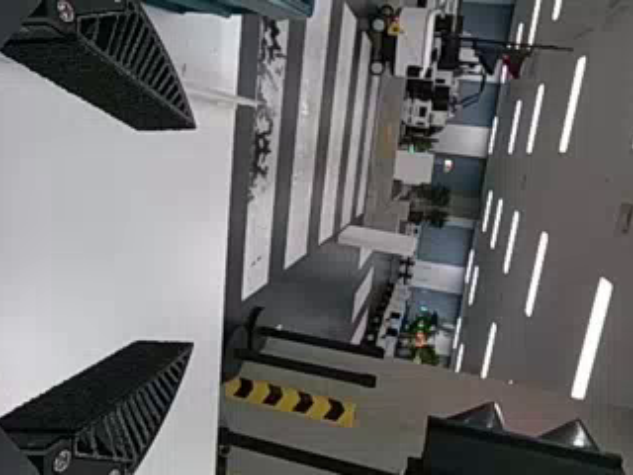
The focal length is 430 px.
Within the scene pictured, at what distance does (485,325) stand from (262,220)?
26.208 ft

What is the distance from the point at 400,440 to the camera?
230.6cm

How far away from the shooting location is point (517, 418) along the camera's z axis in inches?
98.99

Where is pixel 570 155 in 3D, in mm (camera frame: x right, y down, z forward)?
(3328, -1078, 5373)

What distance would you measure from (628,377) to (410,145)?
6755 mm

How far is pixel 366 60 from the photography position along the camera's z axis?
4994mm

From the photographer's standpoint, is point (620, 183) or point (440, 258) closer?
point (620, 183)

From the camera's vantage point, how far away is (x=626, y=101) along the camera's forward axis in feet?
12.770

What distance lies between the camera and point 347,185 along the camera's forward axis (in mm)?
5067

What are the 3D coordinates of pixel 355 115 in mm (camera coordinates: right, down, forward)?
(453, -1408, 4930)

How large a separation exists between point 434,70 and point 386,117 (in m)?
2.551

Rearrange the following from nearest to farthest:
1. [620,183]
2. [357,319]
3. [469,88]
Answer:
1. [620,183]
2. [357,319]
3. [469,88]

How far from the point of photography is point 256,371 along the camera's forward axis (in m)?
2.743

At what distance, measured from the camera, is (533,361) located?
5.535m

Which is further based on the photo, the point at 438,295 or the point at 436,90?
the point at 438,295

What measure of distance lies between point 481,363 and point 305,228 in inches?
270.71

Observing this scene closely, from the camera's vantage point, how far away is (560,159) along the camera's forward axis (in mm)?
5740

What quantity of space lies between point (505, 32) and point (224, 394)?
13647mm

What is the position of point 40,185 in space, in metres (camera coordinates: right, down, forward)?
(-0.227, -0.043, 0.367)

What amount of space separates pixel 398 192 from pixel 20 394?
31.287 feet

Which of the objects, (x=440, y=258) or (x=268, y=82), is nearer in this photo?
(x=268, y=82)

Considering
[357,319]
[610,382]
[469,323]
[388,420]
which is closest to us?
[388,420]

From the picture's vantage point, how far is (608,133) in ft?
13.794
